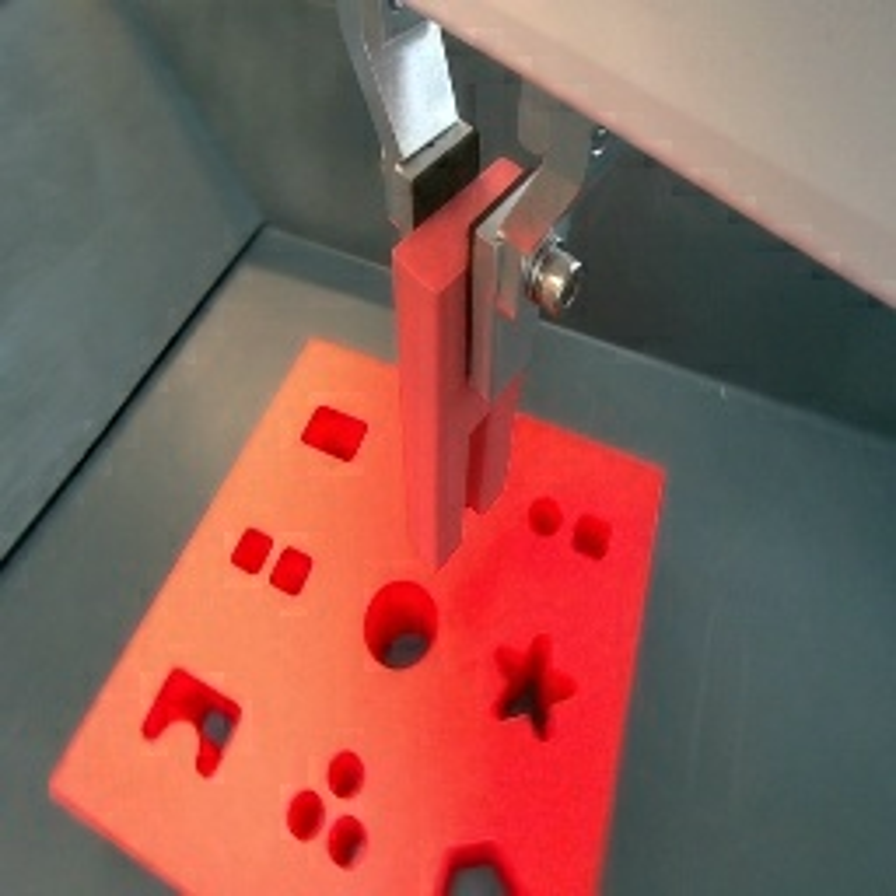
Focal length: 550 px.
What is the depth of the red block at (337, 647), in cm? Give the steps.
Physical size ≈ 22.9 cm
Edge pixels: (165, 584), (618, 751)
Apparent size = √((618 − 165)² + (751 − 584)²) = 483 px
Depth = focal length × physical size ÷ apparent size = 550 × 22.9 ÷ 483 = 26.1 cm
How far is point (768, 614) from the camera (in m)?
0.313
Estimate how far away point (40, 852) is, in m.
0.271
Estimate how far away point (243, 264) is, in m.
0.476
